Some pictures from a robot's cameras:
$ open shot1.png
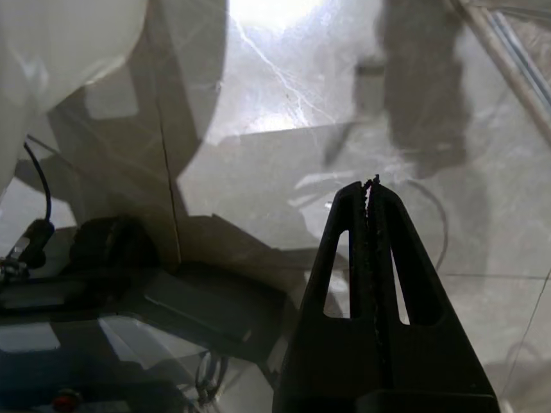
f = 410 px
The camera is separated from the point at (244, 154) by 590 millimetres.
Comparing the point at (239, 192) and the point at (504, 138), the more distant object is the point at (239, 192).
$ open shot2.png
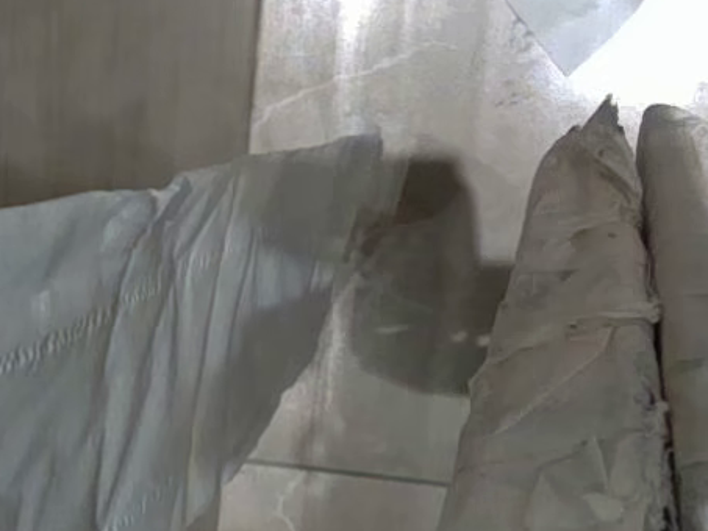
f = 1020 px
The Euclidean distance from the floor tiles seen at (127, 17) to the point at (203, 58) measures 88 millimetres.
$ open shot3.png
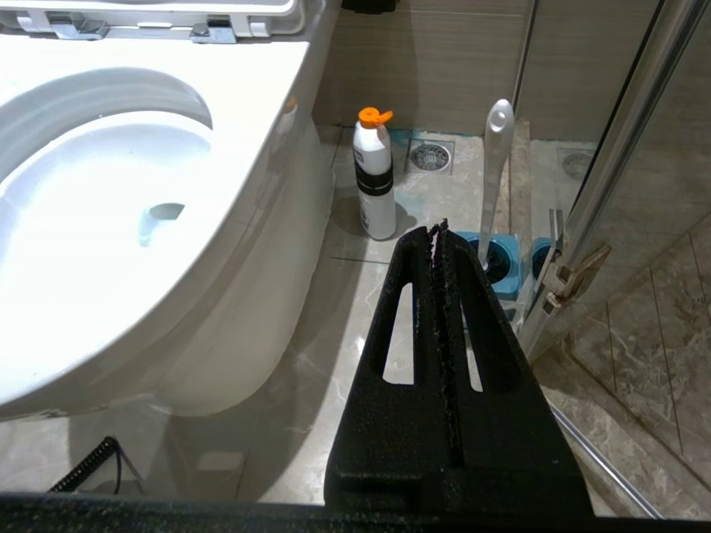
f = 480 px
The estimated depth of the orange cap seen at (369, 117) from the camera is 714 millimetres.
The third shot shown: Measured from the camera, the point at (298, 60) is 559 millimetres away.
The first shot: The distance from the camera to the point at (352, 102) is 535 millimetres.
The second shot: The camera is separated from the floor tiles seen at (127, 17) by 462 millimetres.
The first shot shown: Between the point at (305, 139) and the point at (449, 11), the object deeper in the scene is the point at (305, 139).
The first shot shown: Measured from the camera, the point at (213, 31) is 517 millimetres away.
